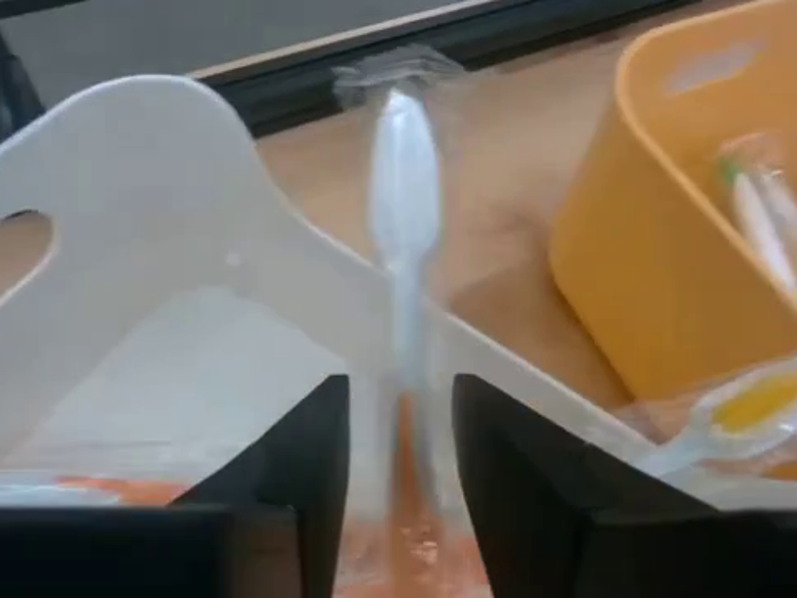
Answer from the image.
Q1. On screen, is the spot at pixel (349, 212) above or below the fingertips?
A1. above

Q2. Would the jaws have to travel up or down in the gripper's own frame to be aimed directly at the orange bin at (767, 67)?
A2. up

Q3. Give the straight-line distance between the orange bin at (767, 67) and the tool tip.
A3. roughly 188 mm

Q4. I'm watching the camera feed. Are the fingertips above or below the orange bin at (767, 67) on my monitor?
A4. below

